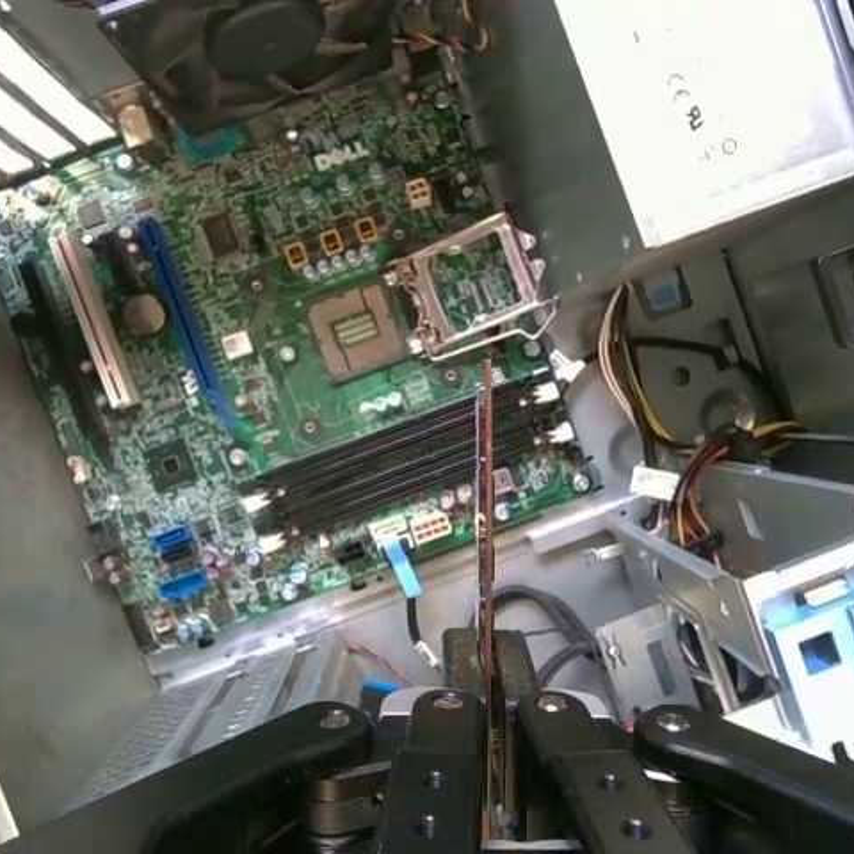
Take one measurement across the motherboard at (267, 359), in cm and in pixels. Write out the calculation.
Actual size ≈ 25.0 cm
Endpoints: (56, 430), (539, 270)
Apparent size = sqrt((539 - 56)^2 + (430 - 270)^2) = 509 px
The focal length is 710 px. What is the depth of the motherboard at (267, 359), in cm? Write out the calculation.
Distance from the camera = focal length * actual size / apparent size = 710 * 25.0 / 509 = 34.9 cm
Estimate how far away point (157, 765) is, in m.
0.256
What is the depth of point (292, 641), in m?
0.365
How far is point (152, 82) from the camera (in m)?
0.247
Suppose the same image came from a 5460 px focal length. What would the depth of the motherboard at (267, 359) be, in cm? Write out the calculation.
Distance from the camera = focal length * actual size / apparent size = 5460 * 25.0 / 509 = 268.2 cm
